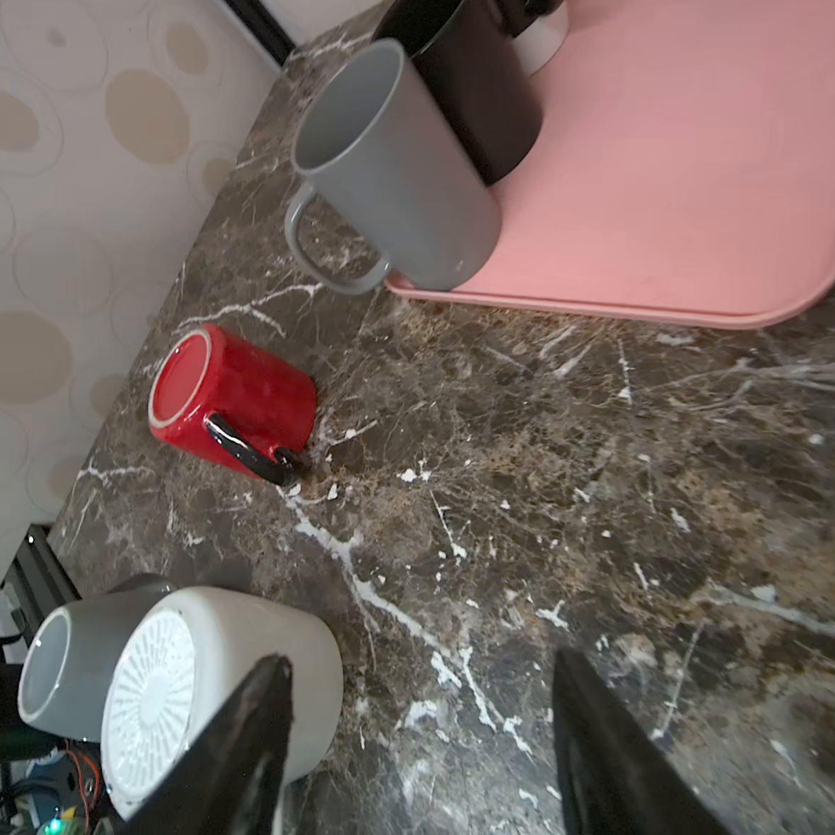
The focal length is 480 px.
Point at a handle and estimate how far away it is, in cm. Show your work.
Pixel: (279, 468)
Opposite edges: (204, 426), (296, 476)
Span in the image = √((296 − 204)² + (476 − 426)²) = 105 px
Physical span ≈ 6.7 cm
Depth = focal length × physical span / span in the image = 480 × 6.7 / 105 = 30.6 cm
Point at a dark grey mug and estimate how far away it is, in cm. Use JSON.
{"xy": [379, 155], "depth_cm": 24.0}
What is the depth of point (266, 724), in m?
0.08
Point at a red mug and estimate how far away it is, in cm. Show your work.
Pixel: (232, 399)
Opposite edges: (158, 371), (310, 433)
Span in the image = √((310 − 158)² + (433 − 371)²) = 164 px
Physical span ≈ 11.4 cm
Depth = focal length × physical span / span in the image = 480 × 11.4 / 164 = 33.4 cm
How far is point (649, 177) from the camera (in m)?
0.26
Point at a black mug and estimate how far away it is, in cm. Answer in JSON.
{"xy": [455, 16], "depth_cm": 25.8}
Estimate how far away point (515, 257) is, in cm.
30.1
